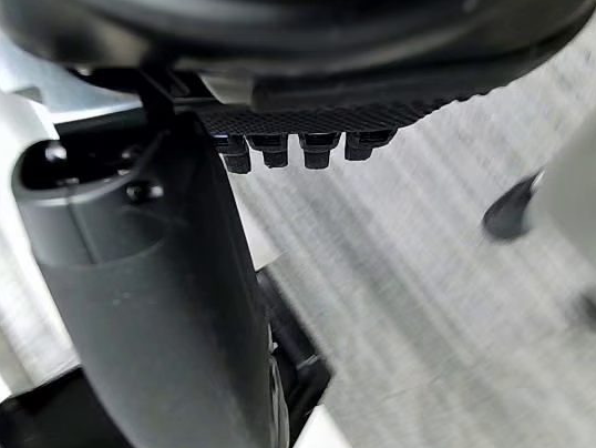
[request] Less than 160 centimeters from the camera: is that where the point at [328, 210] is? True or false?
[reply] True
[request] Need depth of the point at [389, 205] from the camera. Answer in cm.
[reply] I'd say 61.1 centimeters.
[request] How far is the point at [573, 270] located from the point at [328, 210], in cm?
[reply] Close to 39.5 centimeters.
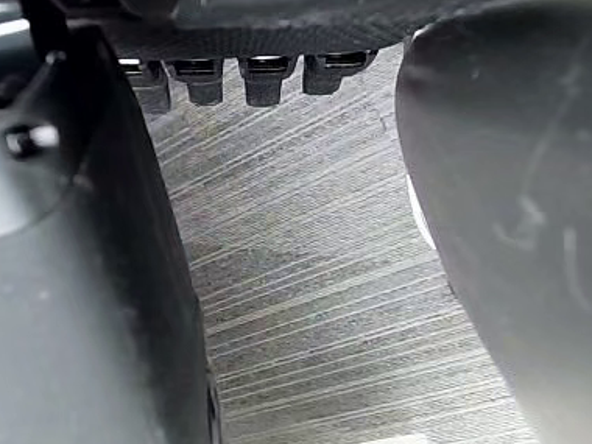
[request] Less than 40 centimeters from the camera: is that where the point at [243, 131] is? True or false?
[reply] False
[request] Need depth of the point at [287, 341] from the camera. Answer in cm.
[reply] I'd say 72.7 centimeters.
[request] How far is the point at [95, 16] located from the point at [301, 251], in cm?
[reply] Close to 62.4 centimeters.
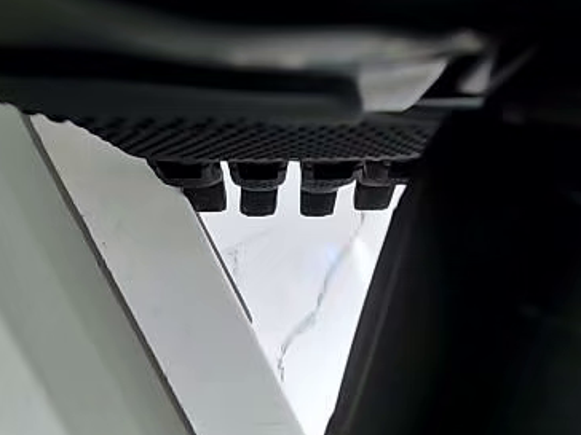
[request] Less than 5 centimeters from the camera: is that where the point at [418, 141] is? True or false?
[reply] False
[request] Need depth of the point at [462, 109] from the camera. Answer in cm.
[reply] I'd say 6.1 centimeters.
[request] How far is the point at [462, 109] located from the point at [173, 246], in cm?
[reply] Close to 15.2 centimeters.
